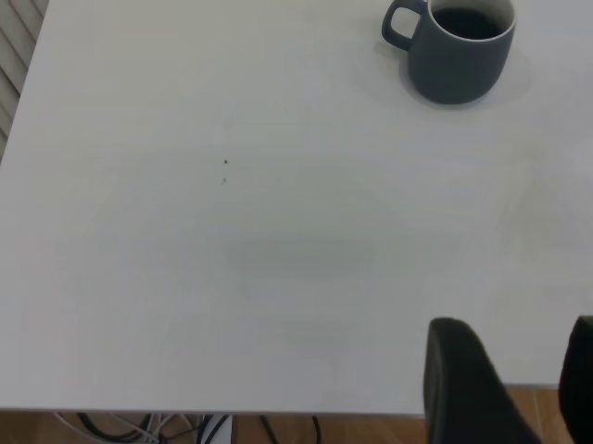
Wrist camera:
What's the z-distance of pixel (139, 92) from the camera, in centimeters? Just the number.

59.1

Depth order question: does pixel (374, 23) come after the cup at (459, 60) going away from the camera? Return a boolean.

True

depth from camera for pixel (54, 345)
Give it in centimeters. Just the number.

47.1

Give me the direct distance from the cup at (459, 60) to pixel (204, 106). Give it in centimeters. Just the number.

25.3

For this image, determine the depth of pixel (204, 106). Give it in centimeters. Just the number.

58.3

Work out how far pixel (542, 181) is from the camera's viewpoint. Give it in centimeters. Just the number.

53.8

